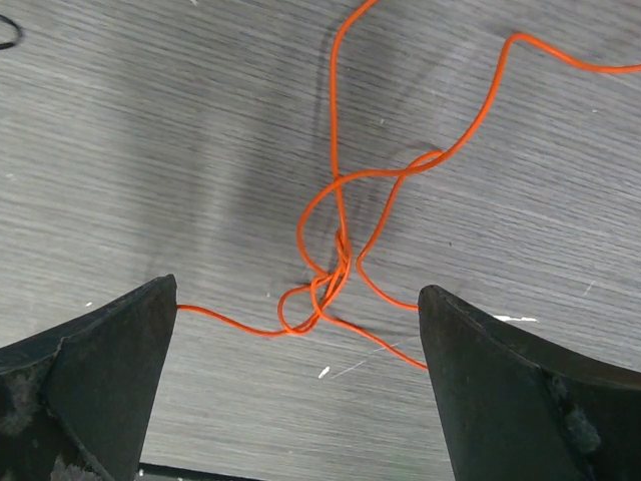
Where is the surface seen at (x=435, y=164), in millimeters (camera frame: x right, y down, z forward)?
(41, -27, 158)

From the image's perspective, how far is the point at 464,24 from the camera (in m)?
0.137

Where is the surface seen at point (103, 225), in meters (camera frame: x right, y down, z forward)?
(-0.083, -0.006, 0.162)

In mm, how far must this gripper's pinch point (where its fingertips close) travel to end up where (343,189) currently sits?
42

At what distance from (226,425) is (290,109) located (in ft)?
0.548

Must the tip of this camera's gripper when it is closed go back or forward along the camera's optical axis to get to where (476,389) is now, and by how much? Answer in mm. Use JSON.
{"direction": "back", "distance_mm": 47}

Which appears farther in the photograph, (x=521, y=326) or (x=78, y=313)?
(x=521, y=326)

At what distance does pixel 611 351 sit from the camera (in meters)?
0.218

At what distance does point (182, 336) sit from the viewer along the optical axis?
192 millimetres

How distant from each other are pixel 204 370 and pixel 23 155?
0.119 m

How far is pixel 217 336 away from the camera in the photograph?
194 mm

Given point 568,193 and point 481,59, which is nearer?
point 481,59

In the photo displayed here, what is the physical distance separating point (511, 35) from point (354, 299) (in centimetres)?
11.3

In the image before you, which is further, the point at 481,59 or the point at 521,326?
the point at 521,326

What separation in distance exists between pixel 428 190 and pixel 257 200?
0.064 metres

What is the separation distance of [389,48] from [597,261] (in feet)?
0.425

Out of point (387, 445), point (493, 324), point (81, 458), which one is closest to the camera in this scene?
point (81, 458)

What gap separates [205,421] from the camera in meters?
0.223

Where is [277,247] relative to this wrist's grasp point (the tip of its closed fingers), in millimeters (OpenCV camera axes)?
(-8, -15, 23)

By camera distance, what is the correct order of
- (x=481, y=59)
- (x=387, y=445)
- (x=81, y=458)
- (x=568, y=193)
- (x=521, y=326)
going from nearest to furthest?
1. (x=81, y=458)
2. (x=481, y=59)
3. (x=568, y=193)
4. (x=521, y=326)
5. (x=387, y=445)

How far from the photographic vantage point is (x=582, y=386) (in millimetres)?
65

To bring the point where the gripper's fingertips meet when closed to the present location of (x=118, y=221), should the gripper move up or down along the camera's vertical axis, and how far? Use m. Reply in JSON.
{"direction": "up", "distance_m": 0.024}

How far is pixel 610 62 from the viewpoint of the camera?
14.6 cm

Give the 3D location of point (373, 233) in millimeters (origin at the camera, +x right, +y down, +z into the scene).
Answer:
(21, -3, 173)

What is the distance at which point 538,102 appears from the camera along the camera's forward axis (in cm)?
15.1

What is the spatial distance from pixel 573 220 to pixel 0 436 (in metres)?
0.193

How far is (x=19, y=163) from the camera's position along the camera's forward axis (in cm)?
14.7
